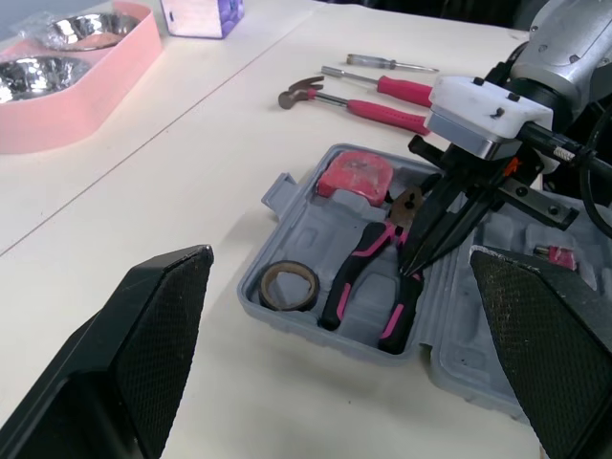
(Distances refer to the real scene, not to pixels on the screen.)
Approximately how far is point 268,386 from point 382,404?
68 mm

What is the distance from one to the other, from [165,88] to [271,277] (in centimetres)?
34.8

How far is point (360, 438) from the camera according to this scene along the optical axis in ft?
0.673

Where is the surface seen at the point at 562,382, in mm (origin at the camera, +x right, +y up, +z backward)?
(46, -27, -66)

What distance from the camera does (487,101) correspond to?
0.580 feet

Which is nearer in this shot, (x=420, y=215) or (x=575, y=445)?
(x=575, y=445)

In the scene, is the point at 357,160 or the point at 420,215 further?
the point at 357,160

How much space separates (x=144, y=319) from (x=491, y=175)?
8.45 inches

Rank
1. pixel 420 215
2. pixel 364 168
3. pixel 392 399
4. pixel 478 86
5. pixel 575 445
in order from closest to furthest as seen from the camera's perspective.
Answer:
pixel 575 445 → pixel 478 86 → pixel 392 399 → pixel 420 215 → pixel 364 168

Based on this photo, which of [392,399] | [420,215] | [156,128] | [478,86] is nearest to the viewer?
[478,86]

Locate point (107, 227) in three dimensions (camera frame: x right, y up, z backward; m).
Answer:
(-0.169, 0.002, -0.315)

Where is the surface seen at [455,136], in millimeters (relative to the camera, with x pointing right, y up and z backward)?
(75, 47, -189)

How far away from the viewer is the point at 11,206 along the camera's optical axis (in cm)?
33.2

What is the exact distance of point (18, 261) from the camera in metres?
0.289

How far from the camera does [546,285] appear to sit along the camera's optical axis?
71mm

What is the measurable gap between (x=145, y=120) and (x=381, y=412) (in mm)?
392

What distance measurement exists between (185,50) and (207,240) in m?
0.408

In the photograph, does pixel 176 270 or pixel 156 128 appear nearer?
pixel 176 270

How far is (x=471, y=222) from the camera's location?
0.791ft

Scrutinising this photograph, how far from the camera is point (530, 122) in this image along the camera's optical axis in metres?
0.176

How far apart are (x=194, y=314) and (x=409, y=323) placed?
0.182m

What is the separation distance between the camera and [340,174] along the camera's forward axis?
1.105 ft

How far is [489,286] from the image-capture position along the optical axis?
9.4cm
